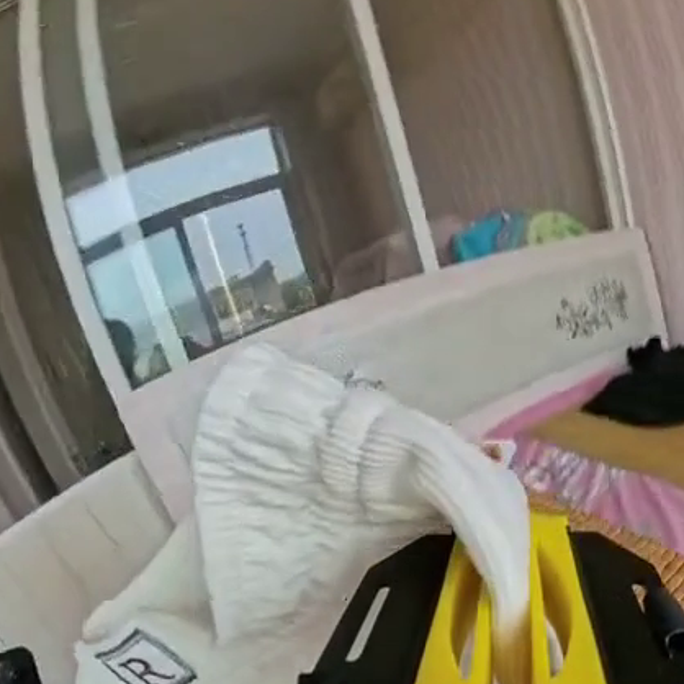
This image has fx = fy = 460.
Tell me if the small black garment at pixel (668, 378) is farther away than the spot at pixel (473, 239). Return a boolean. false
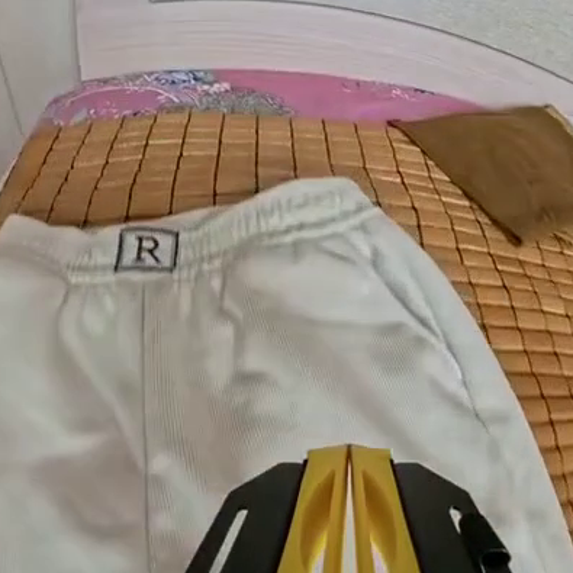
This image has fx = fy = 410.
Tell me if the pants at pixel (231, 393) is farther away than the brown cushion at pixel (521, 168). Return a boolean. false
